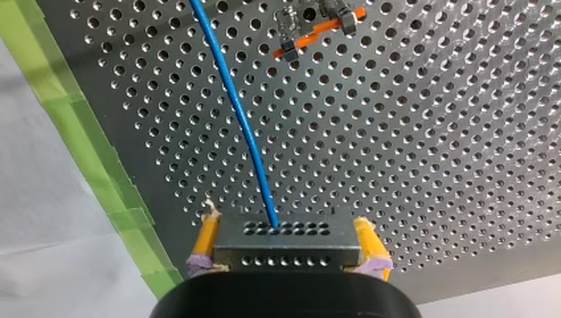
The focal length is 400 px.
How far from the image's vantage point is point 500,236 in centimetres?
43.8

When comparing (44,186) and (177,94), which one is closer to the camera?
(177,94)

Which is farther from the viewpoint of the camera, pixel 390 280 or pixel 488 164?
pixel 390 280

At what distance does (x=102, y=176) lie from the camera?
390 mm

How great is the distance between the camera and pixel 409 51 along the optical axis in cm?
32.8

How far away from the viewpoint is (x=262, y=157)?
1.245 ft

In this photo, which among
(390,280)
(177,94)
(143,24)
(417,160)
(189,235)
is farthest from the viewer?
(390,280)

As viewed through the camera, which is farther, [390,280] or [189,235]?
[390,280]

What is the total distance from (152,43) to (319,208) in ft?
0.730

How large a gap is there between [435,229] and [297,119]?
0.202 metres

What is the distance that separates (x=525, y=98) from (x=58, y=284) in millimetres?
539

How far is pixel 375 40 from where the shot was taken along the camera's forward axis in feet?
1.061

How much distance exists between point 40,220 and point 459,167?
0.437 m

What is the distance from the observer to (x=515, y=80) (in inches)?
13.50

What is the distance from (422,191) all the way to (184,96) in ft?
0.821

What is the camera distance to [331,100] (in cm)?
35.4

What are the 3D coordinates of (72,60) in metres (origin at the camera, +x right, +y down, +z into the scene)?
(-0.172, -0.090, 0.329)

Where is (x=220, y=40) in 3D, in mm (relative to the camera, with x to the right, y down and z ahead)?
(-50, -104, 321)

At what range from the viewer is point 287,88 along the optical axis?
0.344m

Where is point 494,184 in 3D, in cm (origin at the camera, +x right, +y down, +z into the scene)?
(21.3, 1.5, 40.1)

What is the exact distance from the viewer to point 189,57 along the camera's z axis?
0.328 m

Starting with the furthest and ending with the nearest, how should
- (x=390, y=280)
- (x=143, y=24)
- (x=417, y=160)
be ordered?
(x=390, y=280) > (x=417, y=160) > (x=143, y=24)

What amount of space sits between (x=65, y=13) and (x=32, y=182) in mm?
180
